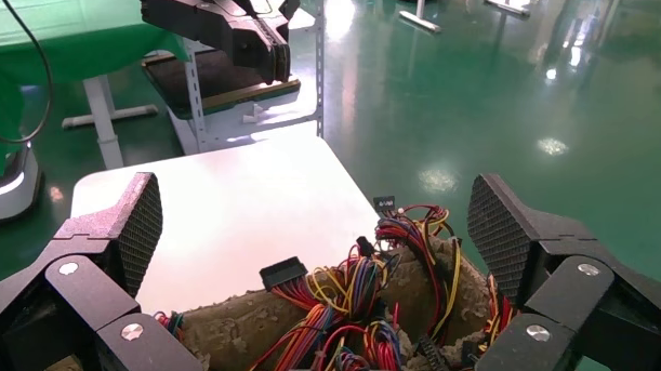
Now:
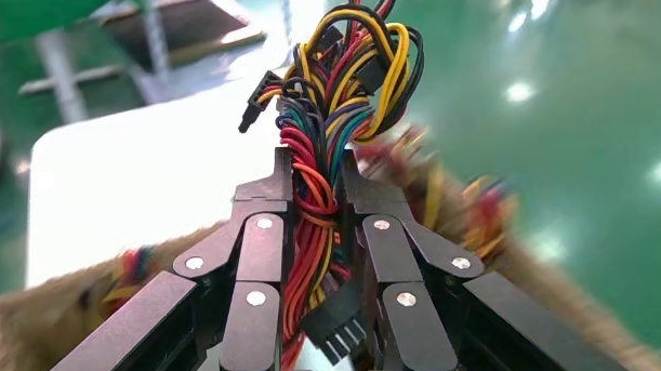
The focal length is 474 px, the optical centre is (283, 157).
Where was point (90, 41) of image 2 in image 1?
[129, 79]
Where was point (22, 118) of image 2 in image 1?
[61, 150]
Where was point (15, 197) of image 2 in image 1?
[48, 227]
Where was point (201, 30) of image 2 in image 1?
[235, 78]
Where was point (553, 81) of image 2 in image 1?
[587, 139]
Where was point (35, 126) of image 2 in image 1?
[72, 159]
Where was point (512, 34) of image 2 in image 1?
[545, 86]
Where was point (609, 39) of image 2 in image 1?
[647, 97]
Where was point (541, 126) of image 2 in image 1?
[574, 184]
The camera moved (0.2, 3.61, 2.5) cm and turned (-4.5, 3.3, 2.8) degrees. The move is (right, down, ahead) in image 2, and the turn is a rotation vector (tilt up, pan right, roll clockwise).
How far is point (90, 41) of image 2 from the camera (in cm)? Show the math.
In image 1: (129, 79)
Lens distortion: small
Corrected for the turn = (129, 79) rotated by (4.5, -3.3, -2.8) degrees = (91, 47)
Disparity in y = 47 − 41 = 6 px, too small to triangulate
Estimated depth ≈ 295.1 cm
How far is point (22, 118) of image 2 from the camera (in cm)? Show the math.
In image 1: (61, 150)
Lens distortion: small
Corrected for the turn = (61, 150) rotated by (4.5, -3.3, -2.8) degrees = (25, 124)
Disparity in y = 124 − 118 = 6 px, too small to triangulate
Estimated depth ≈ 229.5 cm
